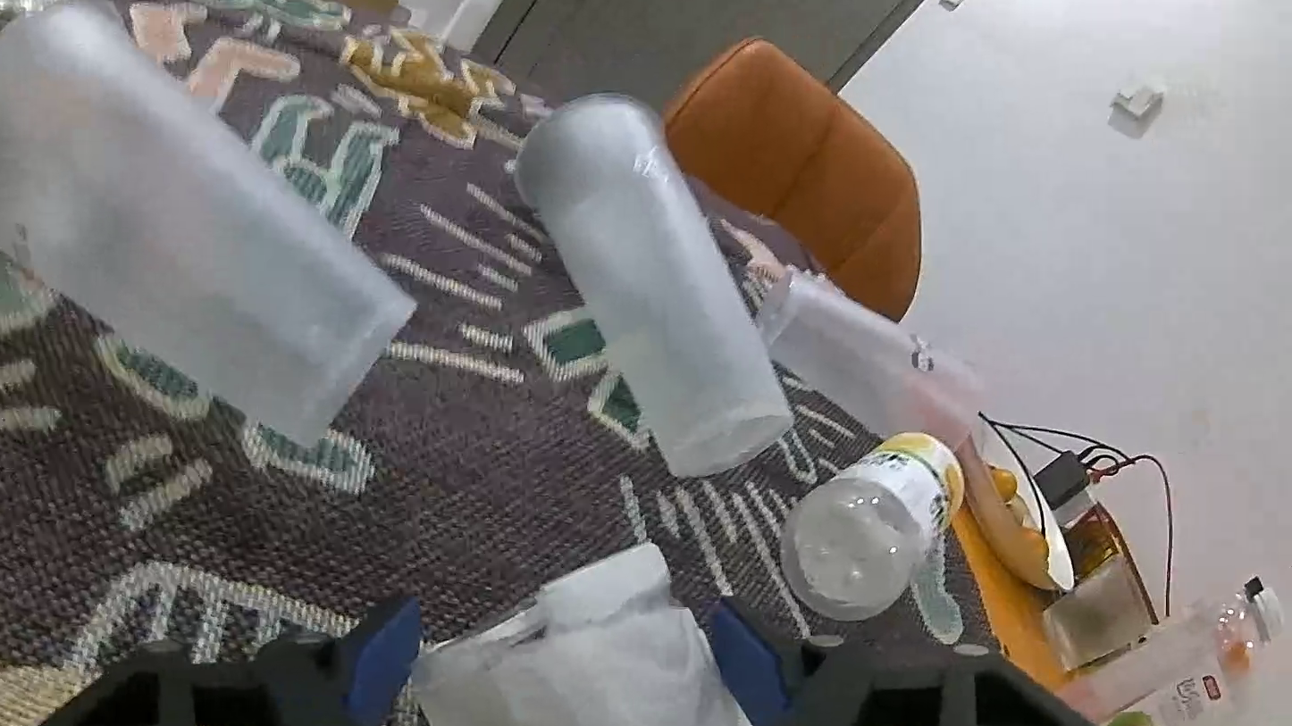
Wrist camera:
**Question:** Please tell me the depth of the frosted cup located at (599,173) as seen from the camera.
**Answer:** 284 mm

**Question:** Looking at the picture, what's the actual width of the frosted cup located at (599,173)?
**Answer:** 63 mm

